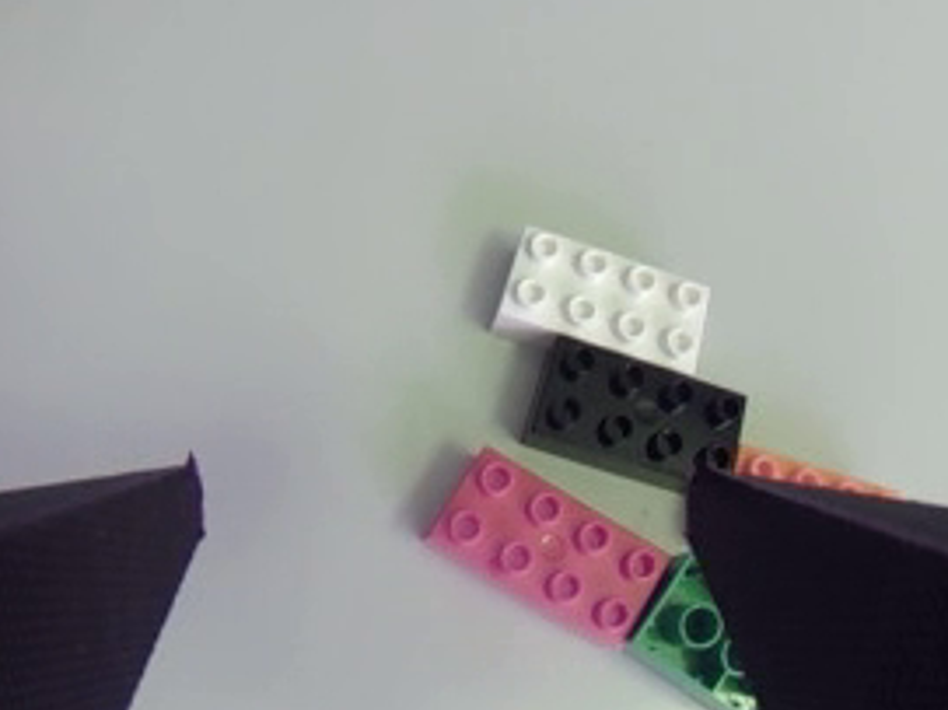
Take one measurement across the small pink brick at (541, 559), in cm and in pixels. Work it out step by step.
True size: about 3.2 cm
Opposite edges: (518, 600), (577, 500)
Apparent size = sqrt((577 - 518)^2 + (600 - 500)^2) = 116 px
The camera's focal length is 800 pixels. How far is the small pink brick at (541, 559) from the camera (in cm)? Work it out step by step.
Distance from the camera = focal length * true size / apparent size = 800 * 3.2 / 116 = 22.1 cm
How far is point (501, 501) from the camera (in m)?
0.213
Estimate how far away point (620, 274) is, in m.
0.248
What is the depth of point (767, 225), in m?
0.281
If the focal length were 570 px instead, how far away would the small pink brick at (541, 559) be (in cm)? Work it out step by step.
Distance from the camera = focal length * true size / apparent size = 570 * 3.2 / 116 = 15.7 cm
